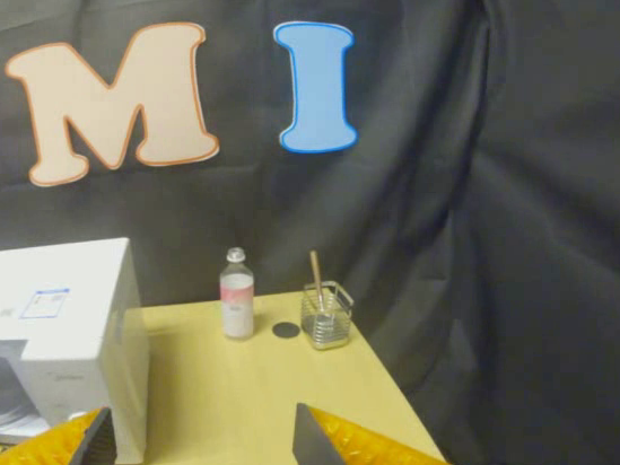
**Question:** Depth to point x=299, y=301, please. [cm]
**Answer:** 77.0 cm

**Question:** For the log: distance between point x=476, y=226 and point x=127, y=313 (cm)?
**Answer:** 78.1 cm

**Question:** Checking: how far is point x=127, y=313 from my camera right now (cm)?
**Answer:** 41.4 cm

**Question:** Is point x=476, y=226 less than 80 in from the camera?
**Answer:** Yes

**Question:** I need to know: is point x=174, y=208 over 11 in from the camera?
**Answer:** Yes

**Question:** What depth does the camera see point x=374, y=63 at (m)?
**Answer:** 0.656 m

